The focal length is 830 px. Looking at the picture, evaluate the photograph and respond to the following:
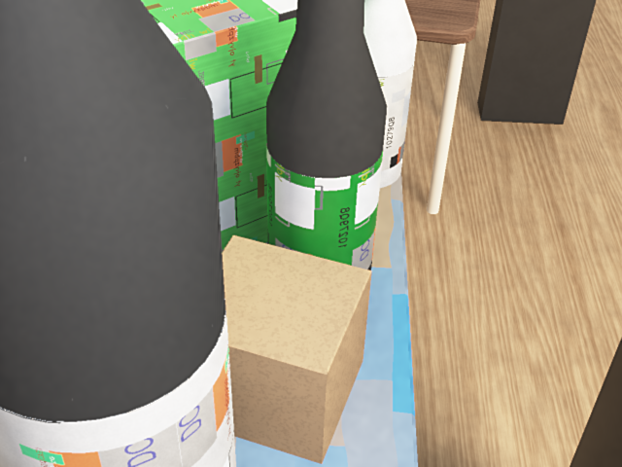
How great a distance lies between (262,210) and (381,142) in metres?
0.13

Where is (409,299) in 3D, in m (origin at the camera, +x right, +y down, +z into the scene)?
(0.202, 0.134, 1.695)

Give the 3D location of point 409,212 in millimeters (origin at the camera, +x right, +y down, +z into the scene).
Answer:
(227, -48, 1905)

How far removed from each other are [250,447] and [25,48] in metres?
0.28

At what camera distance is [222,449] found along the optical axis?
304 millimetres

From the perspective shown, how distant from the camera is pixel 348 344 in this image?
1.324 feet

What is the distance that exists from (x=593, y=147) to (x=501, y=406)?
90.2 cm

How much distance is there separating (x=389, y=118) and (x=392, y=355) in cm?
16.5

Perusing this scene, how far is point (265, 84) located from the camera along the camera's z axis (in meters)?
0.46

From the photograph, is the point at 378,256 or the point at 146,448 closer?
the point at 146,448

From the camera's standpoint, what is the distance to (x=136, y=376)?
240mm

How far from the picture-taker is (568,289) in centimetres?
172.7

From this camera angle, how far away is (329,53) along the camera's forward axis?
37.3 centimetres

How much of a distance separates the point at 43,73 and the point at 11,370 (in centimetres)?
9.0

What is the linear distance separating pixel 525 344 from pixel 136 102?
4.928ft

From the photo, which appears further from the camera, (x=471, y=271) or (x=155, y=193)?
(x=471, y=271)

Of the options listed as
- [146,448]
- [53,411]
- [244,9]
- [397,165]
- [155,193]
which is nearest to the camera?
[155,193]

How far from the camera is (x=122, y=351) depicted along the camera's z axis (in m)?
0.23

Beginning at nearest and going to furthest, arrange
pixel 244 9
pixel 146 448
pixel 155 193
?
pixel 155 193 → pixel 146 448 → pixel 244 9

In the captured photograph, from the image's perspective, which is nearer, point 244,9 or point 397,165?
point 244,9

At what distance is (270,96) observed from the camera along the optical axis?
15.86 inches

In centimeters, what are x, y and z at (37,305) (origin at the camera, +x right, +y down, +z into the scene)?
(-7.0, 1.8, 21.2)

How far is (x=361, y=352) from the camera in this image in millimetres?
450
